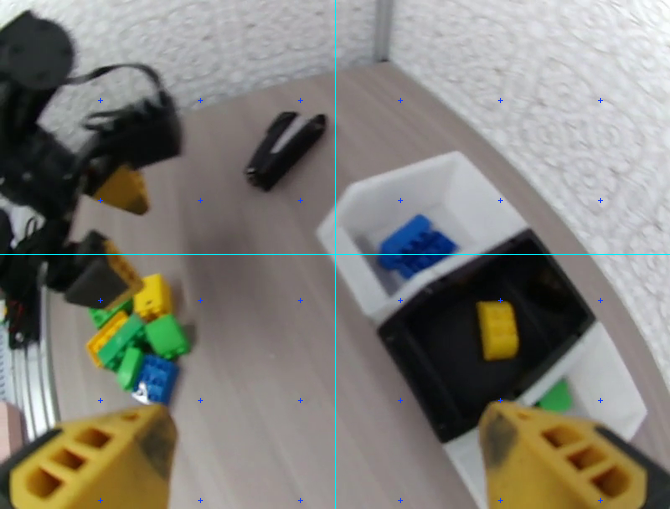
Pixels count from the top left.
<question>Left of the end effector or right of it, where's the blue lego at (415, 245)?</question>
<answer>right</answer>
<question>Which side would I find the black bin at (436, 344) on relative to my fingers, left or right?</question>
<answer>right</answer>
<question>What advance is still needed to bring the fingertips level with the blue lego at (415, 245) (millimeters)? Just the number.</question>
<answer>268</answer>
